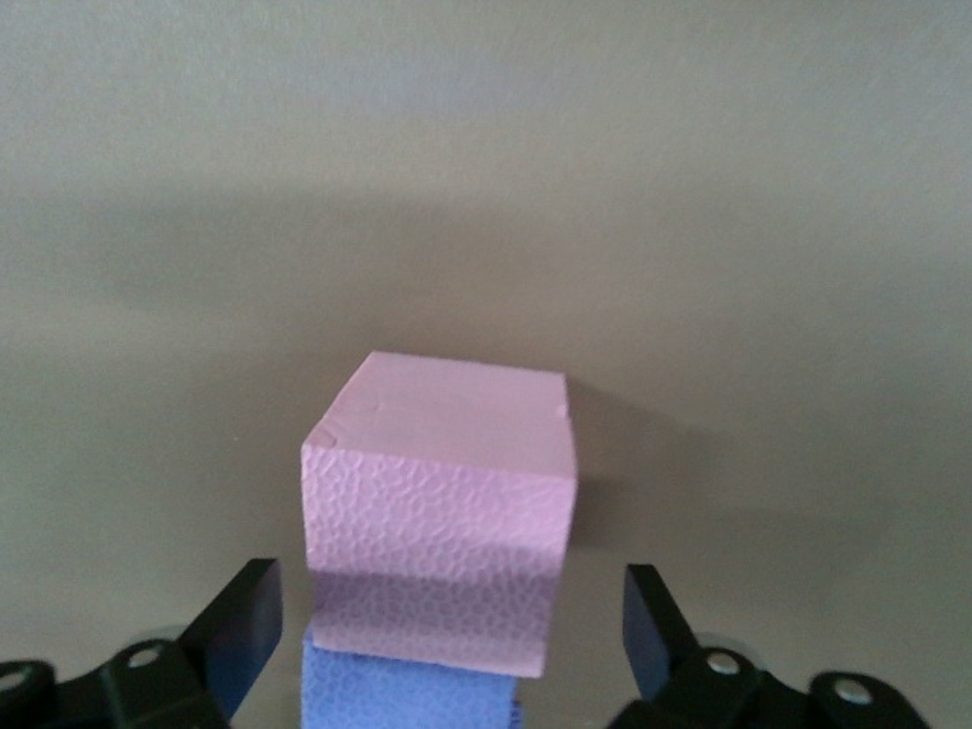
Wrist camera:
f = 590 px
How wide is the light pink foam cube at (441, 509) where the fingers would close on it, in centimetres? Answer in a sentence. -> A gripper closing on the light pink foam cube at (441, 509) needs an opening of about 5.6 centimetres.
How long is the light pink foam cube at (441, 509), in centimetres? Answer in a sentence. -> The longest visible dimension of the light pink foam cube at (441, 509) is 7.9 centimetres.
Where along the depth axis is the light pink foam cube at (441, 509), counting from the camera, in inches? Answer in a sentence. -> The camera sees the light pink foam cube at (441, 509) at a depth of 4.8 inches.
